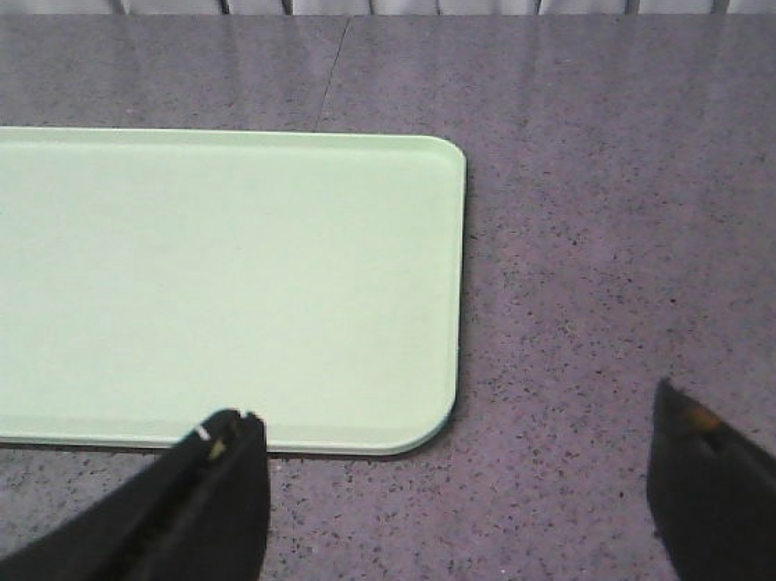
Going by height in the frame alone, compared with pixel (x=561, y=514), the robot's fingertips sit higher.
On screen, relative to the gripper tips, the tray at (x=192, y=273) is higher.
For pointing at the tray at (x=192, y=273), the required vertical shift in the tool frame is down.
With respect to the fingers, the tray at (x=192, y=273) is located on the left.
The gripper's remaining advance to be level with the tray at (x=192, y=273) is 278mm.
